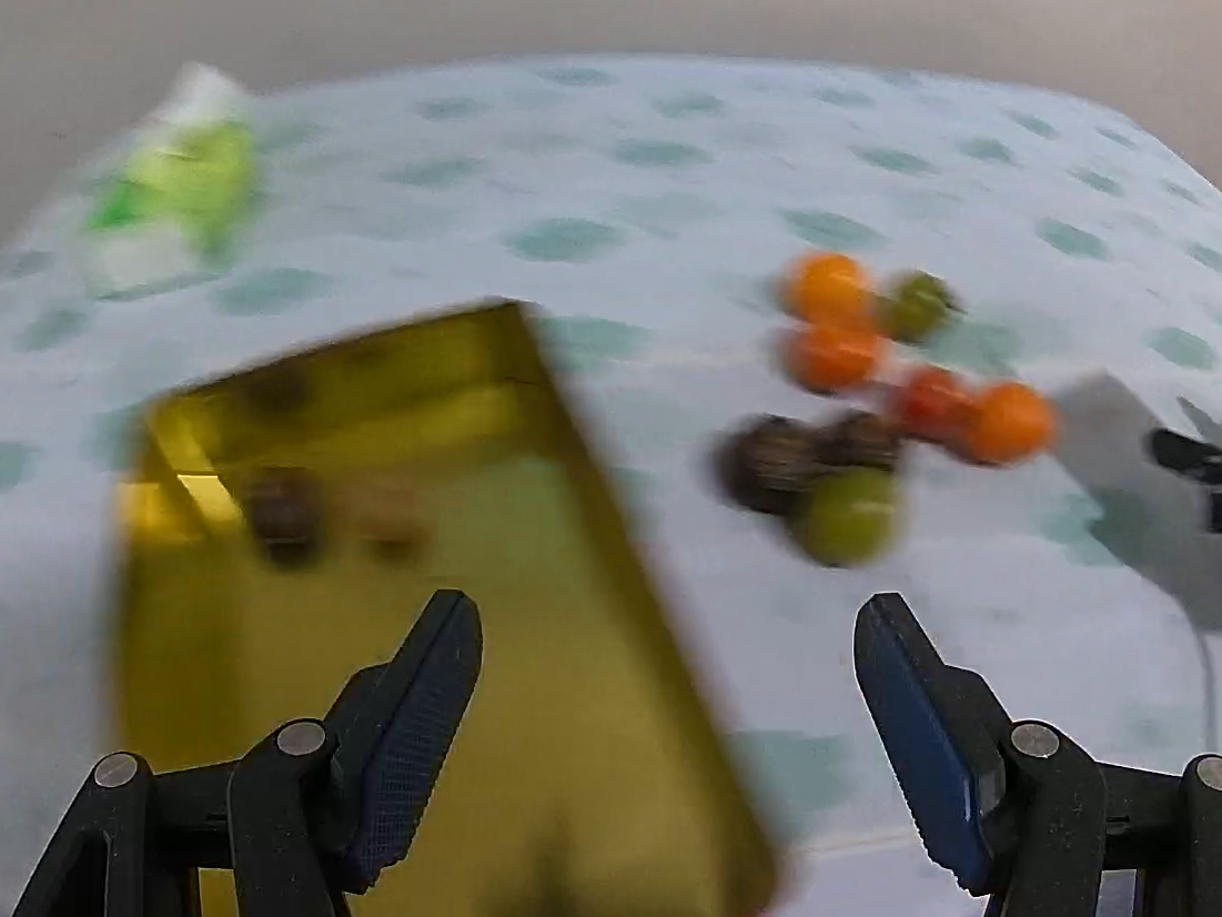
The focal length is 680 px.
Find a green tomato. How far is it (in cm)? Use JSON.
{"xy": [842, 524], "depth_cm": 23.6}
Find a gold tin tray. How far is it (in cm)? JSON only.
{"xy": [591, 839], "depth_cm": 17.9}
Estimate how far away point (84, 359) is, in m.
0.30
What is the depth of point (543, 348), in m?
0.26
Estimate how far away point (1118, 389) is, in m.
0.33
